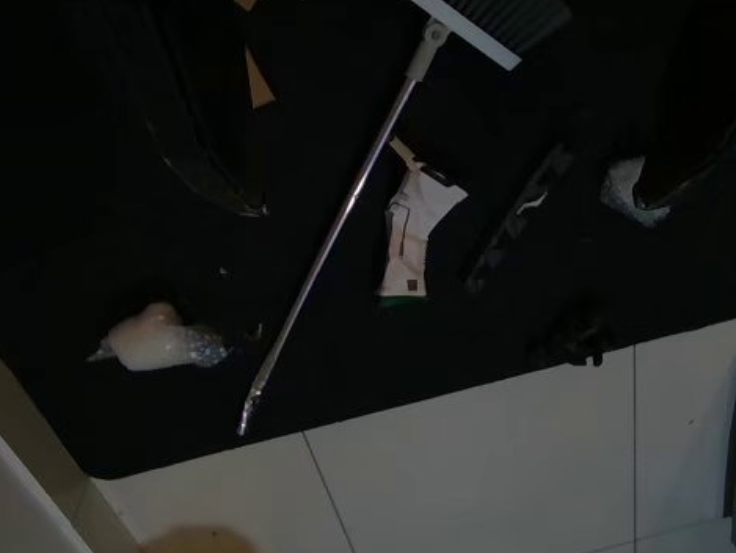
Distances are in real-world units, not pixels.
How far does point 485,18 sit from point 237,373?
551mm

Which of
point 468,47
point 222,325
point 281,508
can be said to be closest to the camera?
point 468,47

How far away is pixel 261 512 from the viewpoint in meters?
1.038

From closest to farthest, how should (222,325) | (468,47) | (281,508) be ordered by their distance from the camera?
(468,47)
(222,325)
(281,508)

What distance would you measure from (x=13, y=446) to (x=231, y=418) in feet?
0.895

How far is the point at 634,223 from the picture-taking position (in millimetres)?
815

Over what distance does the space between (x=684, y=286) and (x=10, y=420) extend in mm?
931

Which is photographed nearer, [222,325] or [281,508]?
[222,325]

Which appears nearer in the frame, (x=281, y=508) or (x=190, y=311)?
(x=190, y=311)

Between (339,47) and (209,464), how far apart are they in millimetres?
647

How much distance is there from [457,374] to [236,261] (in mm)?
364

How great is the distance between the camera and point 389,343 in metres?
0.874

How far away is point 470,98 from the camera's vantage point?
2.304 feet

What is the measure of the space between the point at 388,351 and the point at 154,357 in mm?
309

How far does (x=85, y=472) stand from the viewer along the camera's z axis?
3.073ft

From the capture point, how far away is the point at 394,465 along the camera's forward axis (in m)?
1.014

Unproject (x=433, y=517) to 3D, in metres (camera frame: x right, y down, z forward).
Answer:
(0.115, 0.422, 1.093)

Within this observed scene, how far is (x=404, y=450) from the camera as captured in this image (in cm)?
99.9

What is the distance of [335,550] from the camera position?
111.0 cm

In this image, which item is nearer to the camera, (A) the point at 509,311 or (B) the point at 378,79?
(B) the point at 378,79

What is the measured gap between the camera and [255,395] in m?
0.888

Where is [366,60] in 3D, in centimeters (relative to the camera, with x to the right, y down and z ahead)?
(-0.2, -23.2, 66.9)

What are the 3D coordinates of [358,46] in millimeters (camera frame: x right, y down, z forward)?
(-10, -244, 661)
